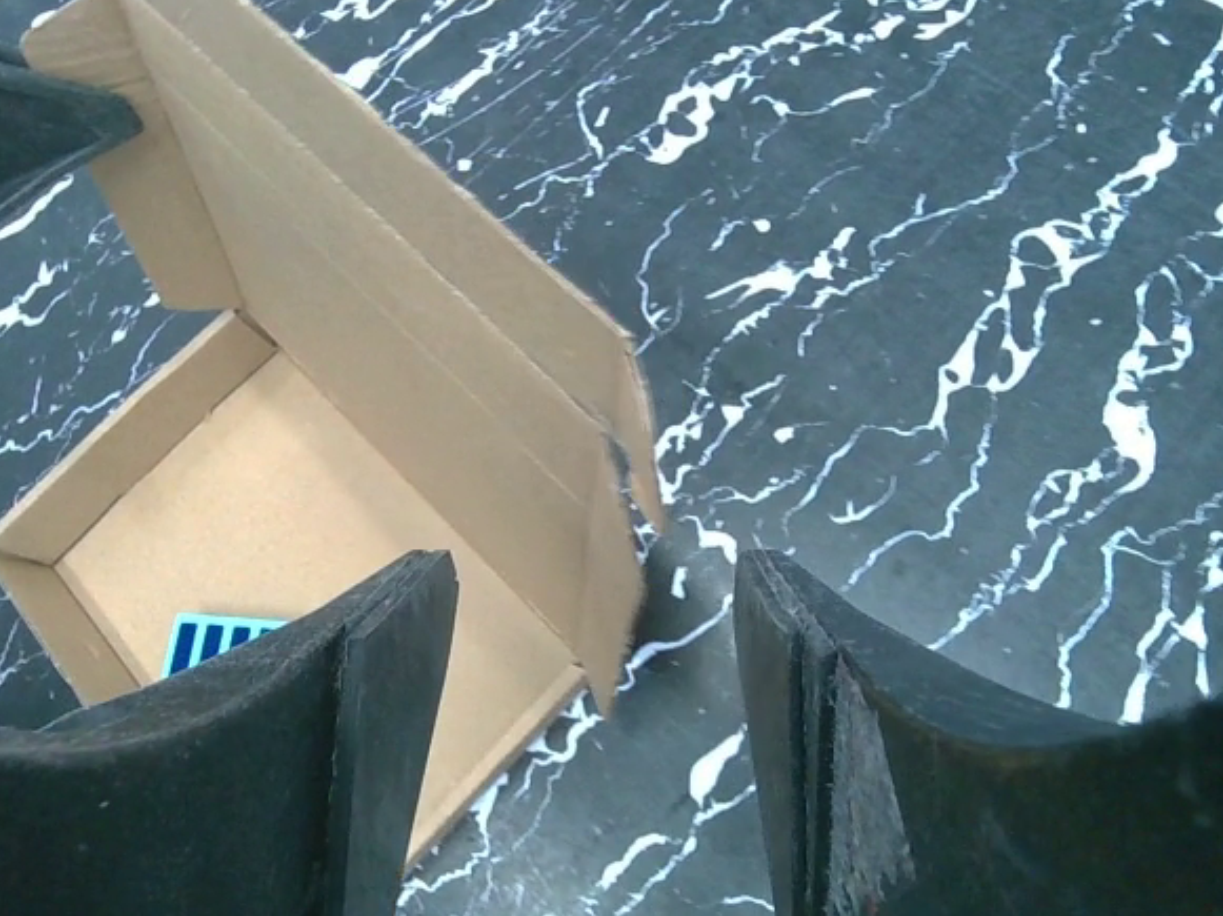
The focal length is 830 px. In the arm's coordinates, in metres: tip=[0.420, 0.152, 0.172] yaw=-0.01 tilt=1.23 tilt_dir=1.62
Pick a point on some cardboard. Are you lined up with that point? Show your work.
Cardboard: pixel (401, 386)
Going straight down, the gripper lands at: (670, 665)
Error right in the picture ≈ -0.071 m
Error up in the picture ≈ 0.073 m
Picture right, in the arm's axes = (cos(yaw), sin(yaw)) = (cos(-0.01), sin(-0.01)) = (1.000, -0.010)
Picture up, in the arm's axes = (-sin(yaw), cos(yaw)) = (0.010, 1.000)
Move = error right × picture right + error up × picture up = -0.071 × (1.000, -0.010) + 0.073 × (0.010, 1.000) = (-0.070, 0.074) m
Target = tip + move = (0.420, 0.152) + (-0.070, 0.074) = (0.350, 0.226) m
Distance to move = √((-0.070)² + 0.074²) = 0.102 m
Lined up (within 0.02 m)? 0.102 ≥ 0.02, so no
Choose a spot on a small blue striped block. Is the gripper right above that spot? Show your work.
Small blue striped block: pixel (203, 634)
Going straight down, the gripper lands at: (670, 665)
Error right in the picture ≈ -0.173 m
Error up in the picture ≈ 0.013 m
Picture right, in the arm's axes = (cos(yaw), sin(yaw)) = (cos(-0.01), sin(-0.01)) = (1.000, -0.010)
Picture up, in the arm's axes = (-sin(yaw), cos(yaw)) = (0.010, 1.000)
Move = error right × picture right + error up × picture up = -0.173 × (1.000, -0.010) + 0.013 × (0.010, 1.000) = (-0.173, 0.015) m
Target = tip + move = (0.420, 0.152) + (-0.173, 0.015) = (0.247, 0.167) m
Distance to move = √((-0.173)² + 0.015²) = 0.174 m
Lined up (within 0.02 m)? 0.174 ≥ 0.02, so no
